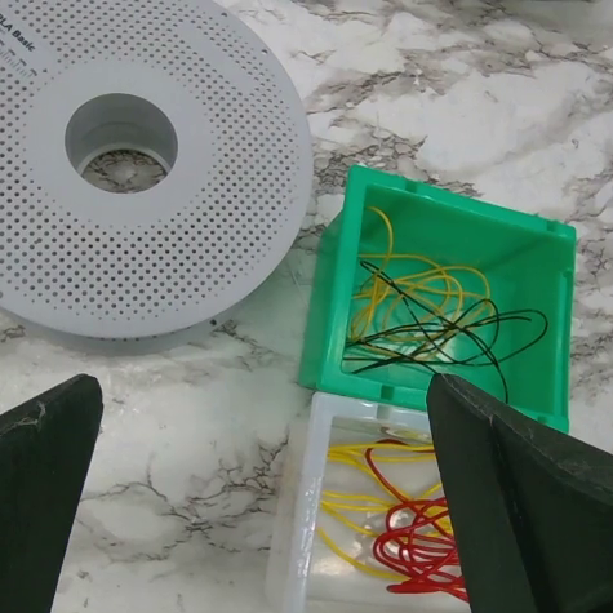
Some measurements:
The green tray located at column 454, row 229 sits, compared with the grey perforated spool, to the right in the photo.
the on-screen vertical direction for getting the green tray located at column 454, row 229 to the grey perforated spool is up
